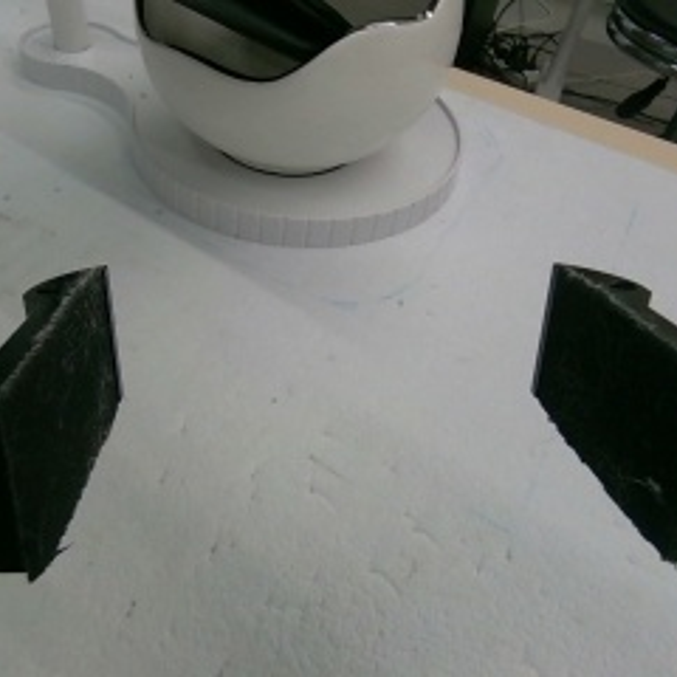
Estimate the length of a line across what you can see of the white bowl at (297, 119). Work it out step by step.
True size ≈ 11.6 cm
Opposite edges: (156, 87), (441, 87)
Size in the image = 441 − 156 = 285 px
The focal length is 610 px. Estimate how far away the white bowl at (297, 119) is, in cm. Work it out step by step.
Depth = focal length × true size ÷ size in the image = 610 × 11.6 ÷ 285 = 24.8 cm
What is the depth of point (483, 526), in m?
0.188
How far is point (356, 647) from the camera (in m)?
0.163
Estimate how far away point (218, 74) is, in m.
0.219
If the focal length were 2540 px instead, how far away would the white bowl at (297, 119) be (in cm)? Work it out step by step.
Depth = focal length × true size ÷ size in the image = 2540 × 11.6 ÷ 285 = 103.4 cm
